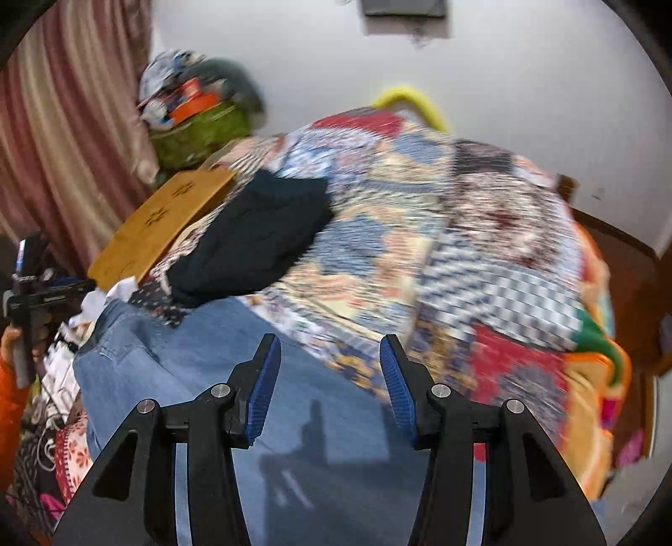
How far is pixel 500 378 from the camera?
8.84 inches

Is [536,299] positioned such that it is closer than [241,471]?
No

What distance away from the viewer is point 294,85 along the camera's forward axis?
1.17 meters

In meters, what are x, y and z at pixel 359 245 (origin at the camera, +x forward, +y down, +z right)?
(0.325, -0.044, 0.039)

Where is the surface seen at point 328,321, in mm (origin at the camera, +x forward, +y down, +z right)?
(260, 41, 0)

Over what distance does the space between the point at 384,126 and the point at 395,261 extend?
448 millimetres

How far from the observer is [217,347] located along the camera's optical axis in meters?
0.22

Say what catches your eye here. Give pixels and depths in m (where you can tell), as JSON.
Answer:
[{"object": "pink curtain", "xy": [63, 139]}, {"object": "quilt", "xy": [462, 252], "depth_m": 0.316}]

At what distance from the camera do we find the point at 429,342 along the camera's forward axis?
0.25m

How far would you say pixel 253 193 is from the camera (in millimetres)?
495

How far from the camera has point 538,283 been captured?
272 mm

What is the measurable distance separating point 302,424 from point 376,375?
0.08 m

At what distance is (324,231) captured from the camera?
1.240 feet

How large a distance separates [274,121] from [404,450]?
5.730 ft

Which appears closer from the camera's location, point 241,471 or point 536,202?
point 241,471

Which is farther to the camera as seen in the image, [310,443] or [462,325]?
[462,325]

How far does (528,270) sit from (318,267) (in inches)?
11.58

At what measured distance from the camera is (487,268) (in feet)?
1.04
